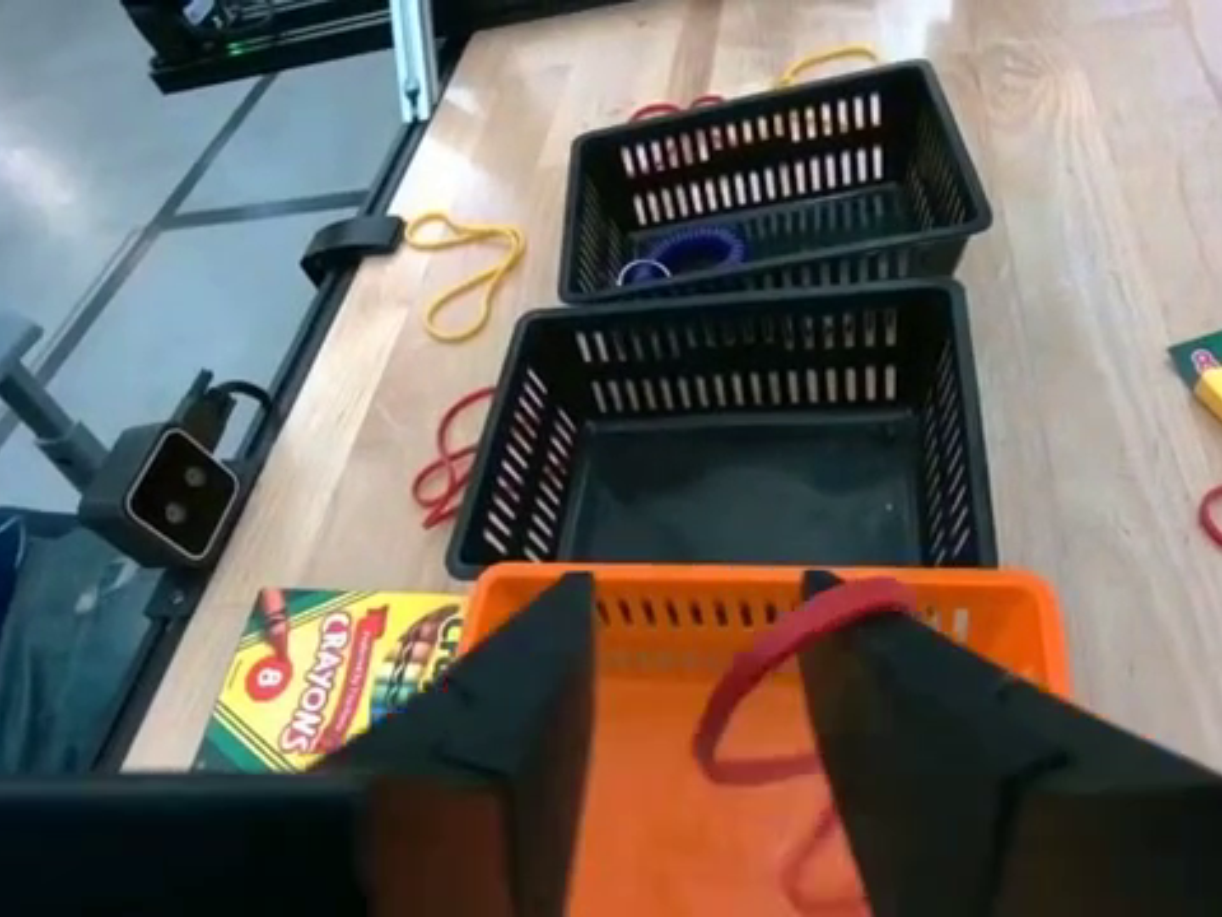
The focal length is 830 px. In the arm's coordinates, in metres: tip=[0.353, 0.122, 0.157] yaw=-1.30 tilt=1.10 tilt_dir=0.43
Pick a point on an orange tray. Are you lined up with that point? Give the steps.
Orange tray: pixel (688, 841)
Where the gripper would land if it went straight down: (818, 890)
Gap right in the picture ≈ -0.034 m
Gap up in the picture ≈ 0.015 m
Picture right, in the arm's axes = (cos(yaw), sin(yaw)) = (cos(-1.30), sin(-1.30)) = (0.267, -0.964)
Picture up, in the arm's axes = (-sin(yaw), cos(yaw)) = (0.964, 0.267)
Move = gap right × picture right + gap up × picture up = -0.034 × (0.267, -0.964) + 0.015 × (0.964, 0.267) = (0.005, 0.037) m
Target = tip + move = (0.353, 0.122) + (0.005, 0.037) = (0.358, 0.159) m
Distance to move = √(0.005² + 0.037²) = 0.037 m
Lined up (within 0.02 m)? 0.037 ≥ 0.02, so no
